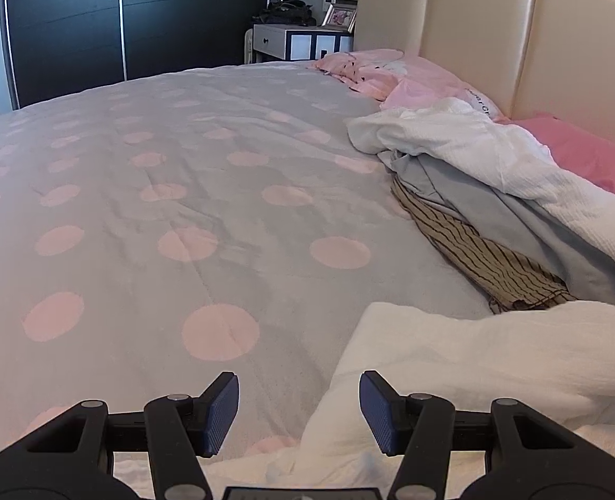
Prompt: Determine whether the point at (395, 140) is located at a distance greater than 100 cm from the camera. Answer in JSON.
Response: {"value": false}

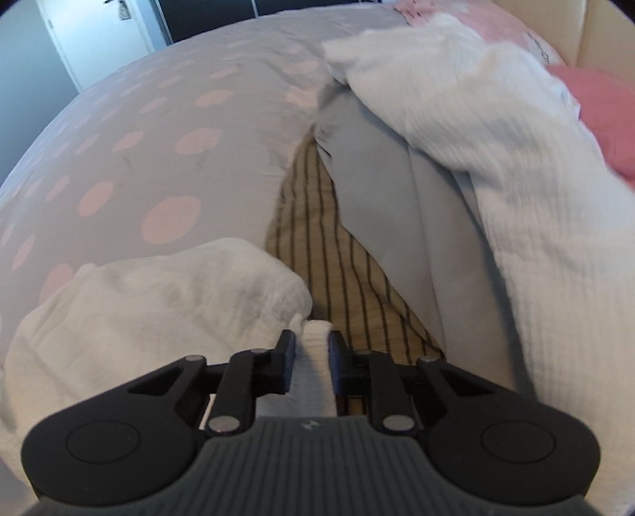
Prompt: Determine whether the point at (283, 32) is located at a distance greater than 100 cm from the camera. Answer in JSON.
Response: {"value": false}

